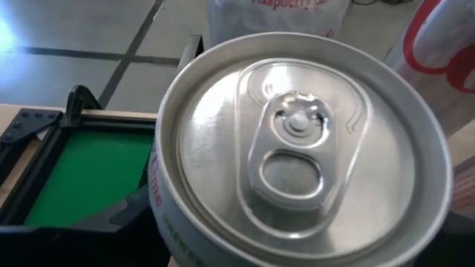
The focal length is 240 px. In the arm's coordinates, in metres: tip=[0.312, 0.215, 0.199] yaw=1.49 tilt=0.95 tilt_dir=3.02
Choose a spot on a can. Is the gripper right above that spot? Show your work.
Can: pixel (300, 138)
Going straight down, the gripper lands at: (261, 177)
Gap right in the image ≈ 0.007 m
Gap up in the image ≈ -0.006 m, ignoring height (the point only appears above the landing spot because of the viewpoint)
Image right, in the arm's axes = (cos(yaw), sin(yaw)) = (cos(1.49), sin(1.49)) = (0.081, 0.997)
Image up, in the arm's axes = (-sin(yaw), cos(yaw)) = (-0.997, 0.081)
Move = gap right * image right + gap up * image up = 0.007 * (0.081, 0.997) + (-0.006) * (-0.997, 0.081) = (0.007, 0.006) m
Target = tip + move = (0.312, 0.215) + (0.007, 0.006) = (0.319, 0.221) m
Distance to move = sqrt(0.007^2 + 0.006^2) = 0.009 m
Lined up (within 0.02 m)? 0.009 < 0.02, so yes
